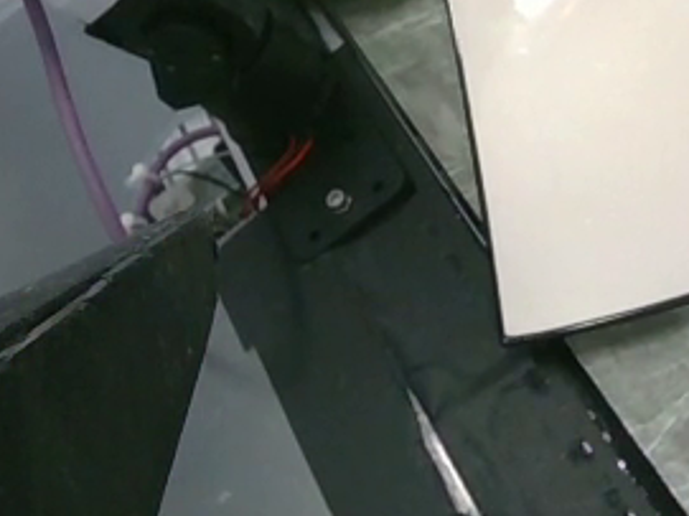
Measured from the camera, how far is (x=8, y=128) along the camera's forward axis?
0.692m

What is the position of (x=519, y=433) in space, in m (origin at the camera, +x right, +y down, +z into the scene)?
(0.073, 0.073, 0.424)

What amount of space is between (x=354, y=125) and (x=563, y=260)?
15.5 centimetres

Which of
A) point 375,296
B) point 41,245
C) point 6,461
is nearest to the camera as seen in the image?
point 6,461

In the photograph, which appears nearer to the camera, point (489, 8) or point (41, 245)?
point (489, 8)

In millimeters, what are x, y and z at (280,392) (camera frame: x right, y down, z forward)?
(-28, 62, 495)

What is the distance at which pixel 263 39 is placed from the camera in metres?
0.483

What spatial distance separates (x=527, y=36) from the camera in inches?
19.02

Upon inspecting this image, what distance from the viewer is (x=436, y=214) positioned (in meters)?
0.490

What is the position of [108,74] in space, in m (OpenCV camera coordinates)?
(-0.149, -0.118, 0.666)

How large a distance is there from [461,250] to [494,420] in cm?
8.4

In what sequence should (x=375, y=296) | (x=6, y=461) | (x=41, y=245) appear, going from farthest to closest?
(x=41, y=245) > (x=375, y=296) > (x=6, y=461)

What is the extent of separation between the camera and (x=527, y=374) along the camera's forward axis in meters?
0.432

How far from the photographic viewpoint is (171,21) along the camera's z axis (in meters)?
0.447

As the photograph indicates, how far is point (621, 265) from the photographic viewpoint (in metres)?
0.413

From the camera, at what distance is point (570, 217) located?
17.07 inches

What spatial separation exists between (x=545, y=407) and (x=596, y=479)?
1.46 inches

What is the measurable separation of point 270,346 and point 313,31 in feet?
0.573

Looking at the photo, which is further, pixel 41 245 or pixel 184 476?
pixel 41 245

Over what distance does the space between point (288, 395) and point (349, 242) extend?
0.078m

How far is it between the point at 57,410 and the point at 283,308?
0.402m

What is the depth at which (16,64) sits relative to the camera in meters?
0.719

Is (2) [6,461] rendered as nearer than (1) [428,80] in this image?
Yes
